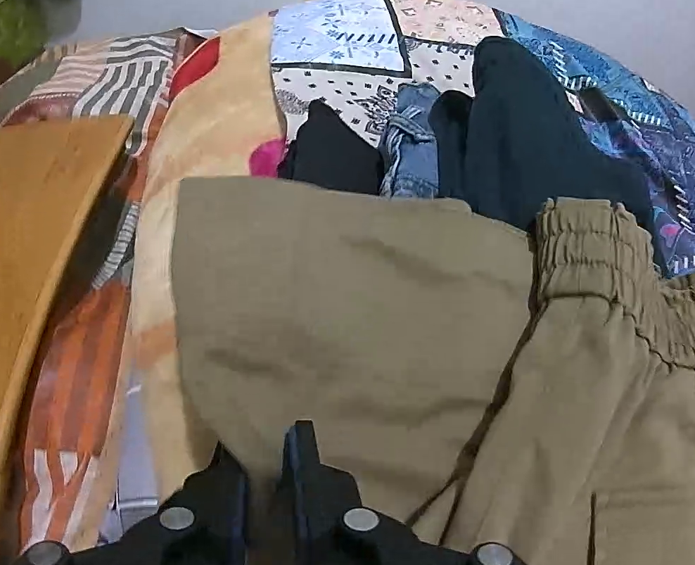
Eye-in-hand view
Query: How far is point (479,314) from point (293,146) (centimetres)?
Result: About 14 cm.
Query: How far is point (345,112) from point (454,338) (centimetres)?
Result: About 22 cm.
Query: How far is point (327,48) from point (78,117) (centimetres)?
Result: About 26 cm.
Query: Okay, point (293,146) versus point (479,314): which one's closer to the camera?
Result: Point (479,314).
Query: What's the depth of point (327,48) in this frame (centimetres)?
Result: About 35 cm.
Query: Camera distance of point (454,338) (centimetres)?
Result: About 15 cm.
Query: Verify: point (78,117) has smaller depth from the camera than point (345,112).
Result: No.
